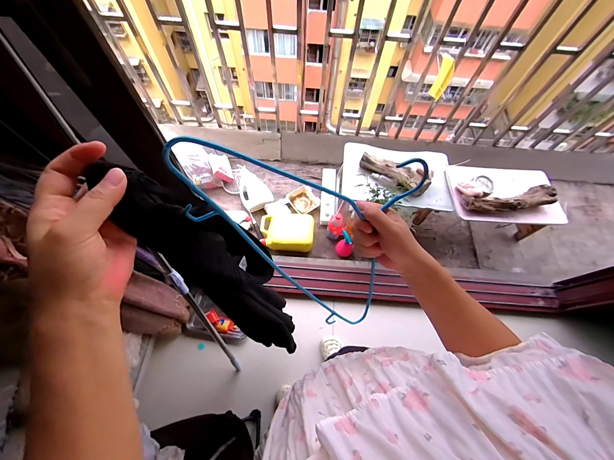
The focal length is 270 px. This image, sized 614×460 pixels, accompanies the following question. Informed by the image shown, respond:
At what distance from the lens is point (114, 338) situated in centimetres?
22.1

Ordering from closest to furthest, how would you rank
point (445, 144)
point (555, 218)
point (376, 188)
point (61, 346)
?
point (61, 346) < point (376, 188) < point (555, 218) < point (445, 144)

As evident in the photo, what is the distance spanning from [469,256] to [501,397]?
1588mm

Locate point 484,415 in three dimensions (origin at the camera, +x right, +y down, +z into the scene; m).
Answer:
(0.128, 0.135, 0.192)

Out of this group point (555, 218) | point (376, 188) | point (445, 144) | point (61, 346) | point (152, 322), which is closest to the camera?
point (61, 346)

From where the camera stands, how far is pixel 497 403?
20.1 centimetres

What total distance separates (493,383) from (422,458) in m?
0.093

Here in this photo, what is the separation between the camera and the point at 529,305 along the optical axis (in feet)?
4.429

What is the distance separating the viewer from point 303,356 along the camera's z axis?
1.276m

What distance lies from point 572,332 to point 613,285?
0.466 metres

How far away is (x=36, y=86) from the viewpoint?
1.331 ft

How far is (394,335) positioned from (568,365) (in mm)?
1410

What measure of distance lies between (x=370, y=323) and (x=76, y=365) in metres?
1.527

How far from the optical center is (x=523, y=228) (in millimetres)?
1505

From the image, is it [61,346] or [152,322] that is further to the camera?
[152,322]

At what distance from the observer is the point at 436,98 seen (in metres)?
1.440

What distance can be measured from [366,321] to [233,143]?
141.4cm

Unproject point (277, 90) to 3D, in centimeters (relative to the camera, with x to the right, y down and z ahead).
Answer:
(-16.5, -78.1, 148.9)

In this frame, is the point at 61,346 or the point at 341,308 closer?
the point at 61,346

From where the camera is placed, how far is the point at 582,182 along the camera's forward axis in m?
1.752

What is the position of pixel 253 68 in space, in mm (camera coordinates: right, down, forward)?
(-279, -851, 1399)

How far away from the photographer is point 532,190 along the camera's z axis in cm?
133.8

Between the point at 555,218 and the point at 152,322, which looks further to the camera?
the point at 555,218
